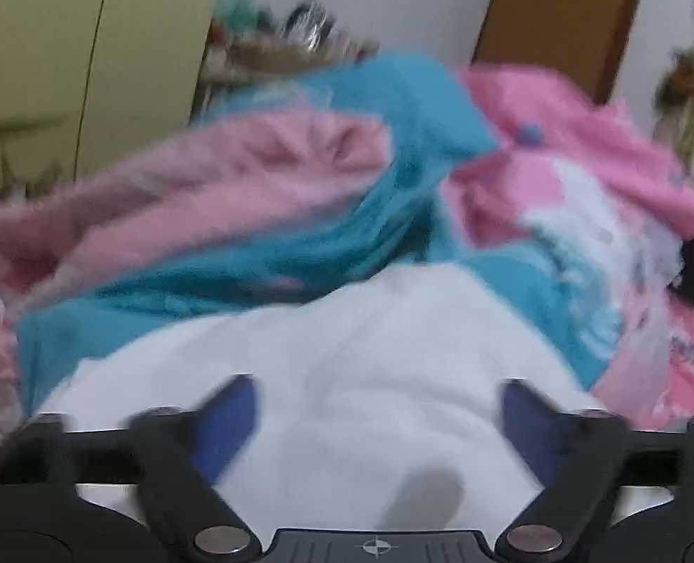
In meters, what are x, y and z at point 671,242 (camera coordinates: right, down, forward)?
(0.660, -0.078, 0.927)

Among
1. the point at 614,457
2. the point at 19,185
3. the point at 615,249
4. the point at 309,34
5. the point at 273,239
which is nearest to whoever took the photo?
the point at 614,457

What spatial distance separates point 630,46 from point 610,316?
2020 millimetres

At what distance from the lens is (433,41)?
7.786 feet

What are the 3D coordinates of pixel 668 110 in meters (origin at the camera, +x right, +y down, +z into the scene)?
(0.875, -0.472, 1.195)

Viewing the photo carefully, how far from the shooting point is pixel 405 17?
2206 millimetres

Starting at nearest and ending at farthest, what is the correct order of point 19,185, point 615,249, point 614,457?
point 614,457 < point 615,249 < point 19,185

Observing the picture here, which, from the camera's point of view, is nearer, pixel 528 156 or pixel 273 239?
pixel 273 239

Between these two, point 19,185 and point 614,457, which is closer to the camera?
point 614,457

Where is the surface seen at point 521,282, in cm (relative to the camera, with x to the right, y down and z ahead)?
(10.7, 0.1, 31.3)

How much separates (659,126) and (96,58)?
153.6 cm

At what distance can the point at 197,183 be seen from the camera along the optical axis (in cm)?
34.8

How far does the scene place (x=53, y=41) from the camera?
3.532 feet

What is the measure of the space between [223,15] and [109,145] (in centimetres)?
60.8

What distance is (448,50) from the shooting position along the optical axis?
2460 mm

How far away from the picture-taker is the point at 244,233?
32.7cm

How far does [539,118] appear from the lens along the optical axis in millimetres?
876

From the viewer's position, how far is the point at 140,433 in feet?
0.28

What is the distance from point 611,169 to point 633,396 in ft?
2.04

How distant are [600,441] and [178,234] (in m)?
0.29

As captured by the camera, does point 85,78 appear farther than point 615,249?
Yes

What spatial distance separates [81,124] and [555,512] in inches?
58.37

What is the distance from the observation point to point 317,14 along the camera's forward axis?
6.166ft
